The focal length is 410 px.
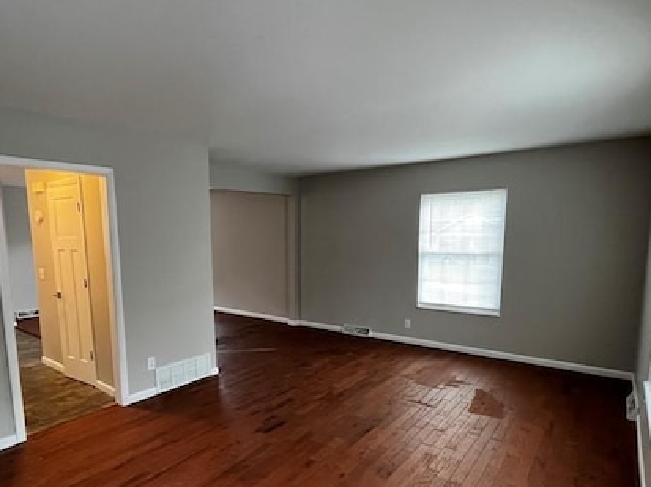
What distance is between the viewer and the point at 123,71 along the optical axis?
7.61 ft

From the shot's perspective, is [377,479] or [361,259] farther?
[361,259]

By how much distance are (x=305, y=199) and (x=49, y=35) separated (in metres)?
4.79

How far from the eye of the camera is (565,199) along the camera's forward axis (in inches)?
180

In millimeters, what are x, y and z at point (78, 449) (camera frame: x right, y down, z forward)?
(-1776, 1485, 2645)

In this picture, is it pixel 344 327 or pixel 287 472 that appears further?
pixel 344 327

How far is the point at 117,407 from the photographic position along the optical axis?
3.35m

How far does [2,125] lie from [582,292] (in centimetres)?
539

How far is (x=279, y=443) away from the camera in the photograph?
2.81 metres

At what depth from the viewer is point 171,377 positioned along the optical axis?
380 centimetres

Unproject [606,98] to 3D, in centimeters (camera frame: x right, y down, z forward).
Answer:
(189, -95, 301)

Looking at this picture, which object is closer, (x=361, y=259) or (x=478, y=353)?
(x=478, y=353)

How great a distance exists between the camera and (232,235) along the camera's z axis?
7.55m

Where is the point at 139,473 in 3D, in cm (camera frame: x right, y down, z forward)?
(-121, 150, 240)

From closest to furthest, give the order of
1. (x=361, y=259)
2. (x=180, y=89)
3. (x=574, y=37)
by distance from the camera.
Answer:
(x=574, y=37)
(x=180, y=89)
(x=361, y=259)

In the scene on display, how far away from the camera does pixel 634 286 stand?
13.8 feet

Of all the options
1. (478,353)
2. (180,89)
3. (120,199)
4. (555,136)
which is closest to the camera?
(180,89)

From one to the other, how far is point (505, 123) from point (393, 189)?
7.37 ft

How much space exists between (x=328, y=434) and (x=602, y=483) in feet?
5.79

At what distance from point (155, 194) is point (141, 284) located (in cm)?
83

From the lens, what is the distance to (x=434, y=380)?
13.8 feet

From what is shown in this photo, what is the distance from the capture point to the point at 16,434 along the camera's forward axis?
2.71 m

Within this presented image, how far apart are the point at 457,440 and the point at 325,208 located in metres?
4.09
